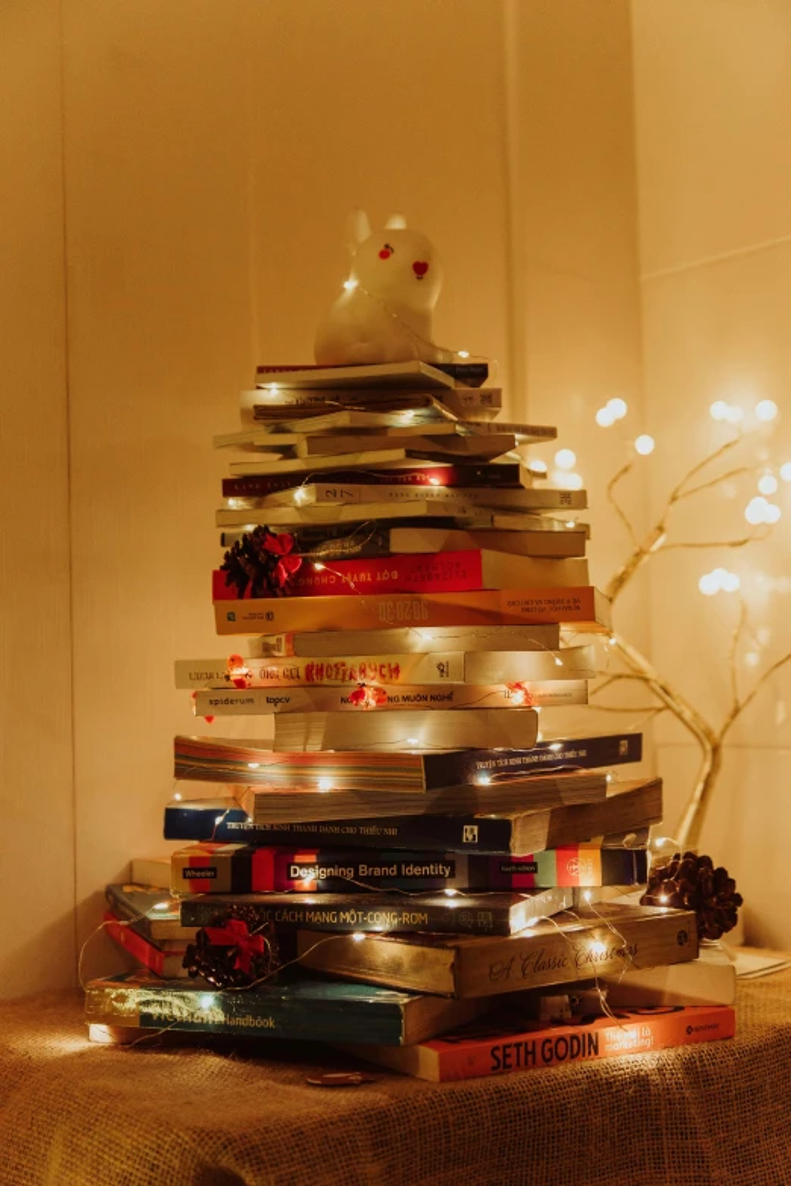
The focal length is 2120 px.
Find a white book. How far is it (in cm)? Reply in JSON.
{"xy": [393, 670], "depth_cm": 123.6}
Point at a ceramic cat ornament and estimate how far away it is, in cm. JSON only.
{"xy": [384, 299], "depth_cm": 131.8}
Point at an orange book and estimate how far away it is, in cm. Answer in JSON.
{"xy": [414, 612], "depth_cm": 124.5}
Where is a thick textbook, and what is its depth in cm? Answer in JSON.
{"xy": [428, 829], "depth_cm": 118.6}
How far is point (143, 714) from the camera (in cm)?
139.7
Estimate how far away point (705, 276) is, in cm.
162.6
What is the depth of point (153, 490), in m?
1.411
